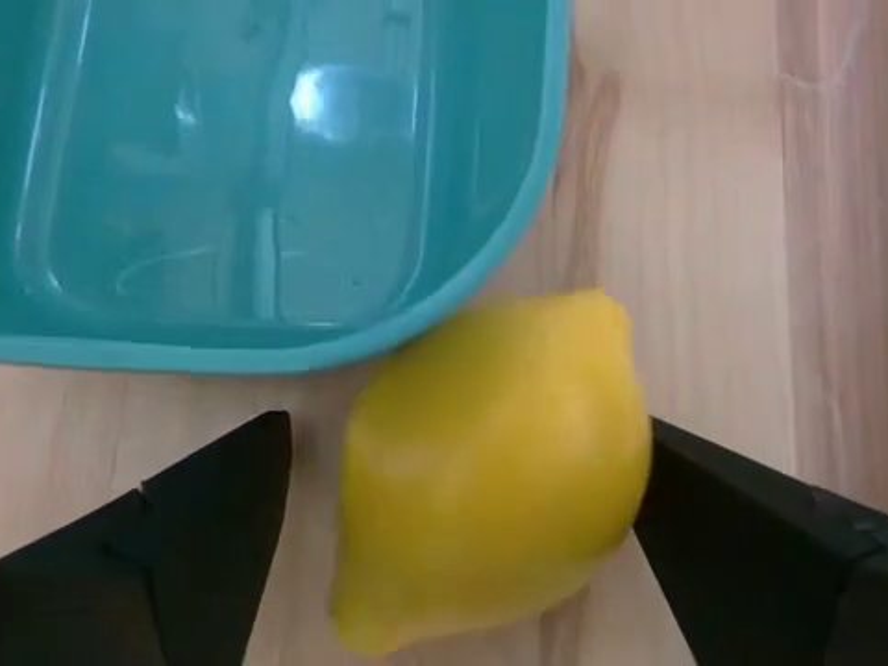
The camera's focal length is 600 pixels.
Prompt: If an editor dragged the two together until they overlapped, respecting occlusion by depth, which of the teal tupperware or the yellow lemon would stay fully visible?
Response: the yellow lemon

Prompt: If this image were spun half a turn, would the gripper appear left of the teal tupperware?
Response: yes

Prompt: If a tracker's offset is estimated x minus true x (rightward positive), and it put the estimate on the teal tupperware when the truth was the yellow lemon, is the offset positive or negative?
Response: negative

Prompt: A robot reported the teal tupperware as the more distant object compared with the yellow lemon. Was that report accurate?
Response: yes

